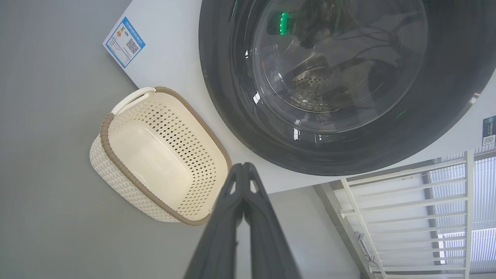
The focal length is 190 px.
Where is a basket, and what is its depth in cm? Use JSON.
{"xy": [159, 157], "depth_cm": 49.2}
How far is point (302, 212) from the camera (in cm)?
111.5
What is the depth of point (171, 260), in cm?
42.3
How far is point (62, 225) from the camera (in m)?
0.297
